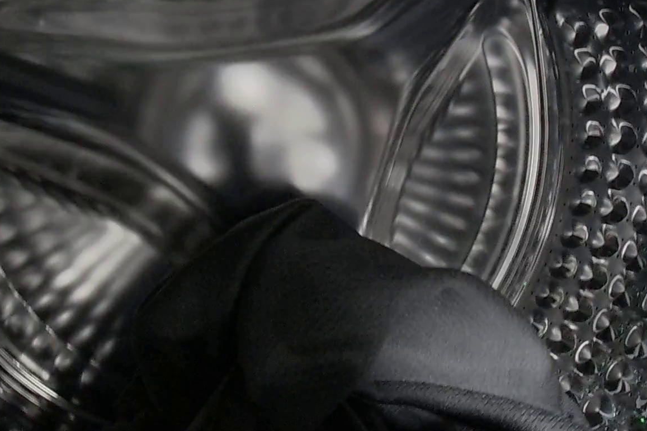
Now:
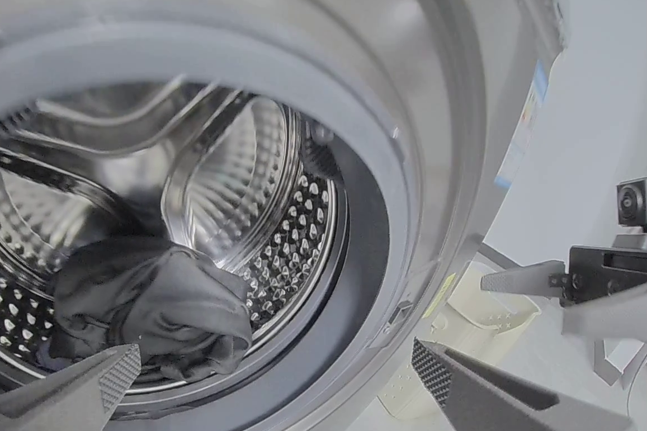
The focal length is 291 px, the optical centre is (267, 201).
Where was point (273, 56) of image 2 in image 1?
moved
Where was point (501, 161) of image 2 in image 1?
out of view
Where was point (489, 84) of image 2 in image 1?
out of view
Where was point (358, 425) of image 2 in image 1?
out of view
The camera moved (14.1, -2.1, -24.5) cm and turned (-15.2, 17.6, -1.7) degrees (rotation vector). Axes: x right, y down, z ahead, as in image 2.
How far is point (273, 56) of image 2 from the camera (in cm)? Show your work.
In image 1: it moved, so can't triangulate
Estimated depth ~ 8.4 cm
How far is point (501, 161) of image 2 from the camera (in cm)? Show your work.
In image 1: out of view, so can't triangulate
Estimated depth ~ 19.7 cm
